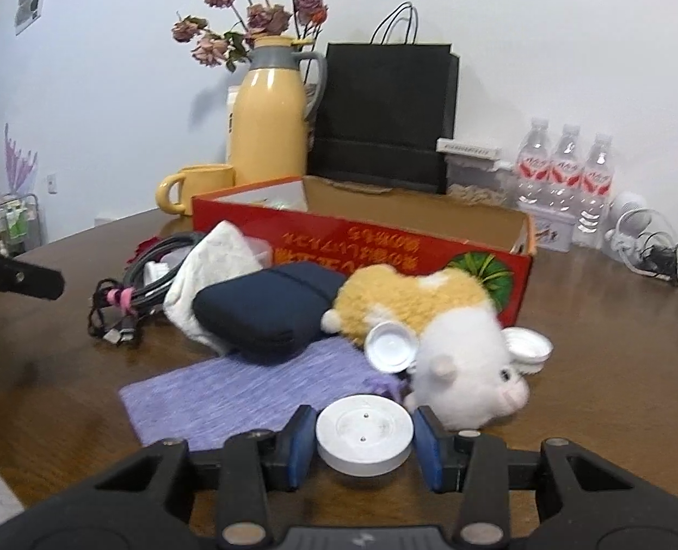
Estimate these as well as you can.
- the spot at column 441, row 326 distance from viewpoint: 0.219 meters
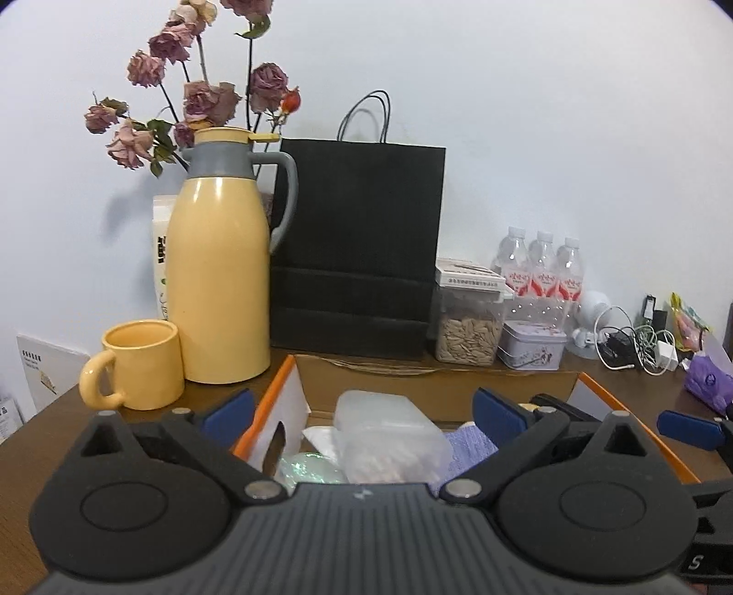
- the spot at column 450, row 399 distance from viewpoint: 0.342 meters
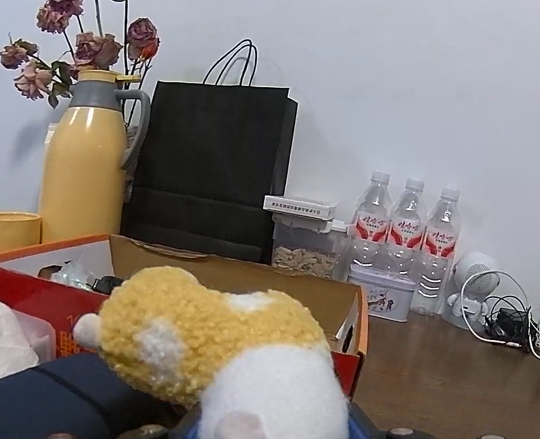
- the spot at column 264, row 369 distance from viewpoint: 0.122 meters
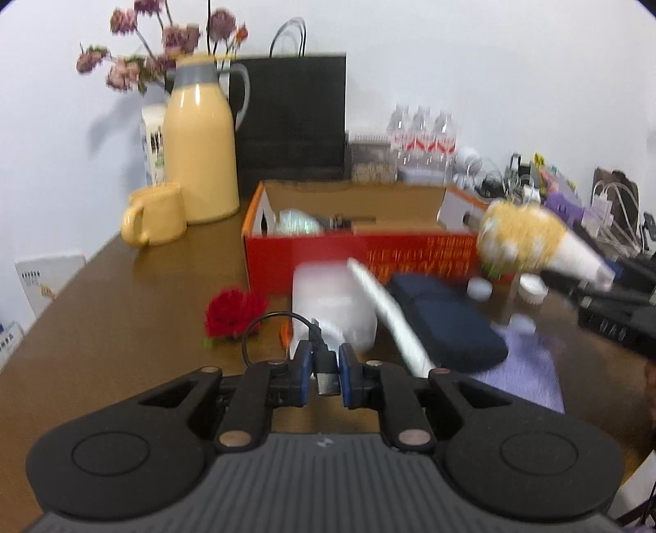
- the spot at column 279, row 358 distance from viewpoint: 0.238 meters
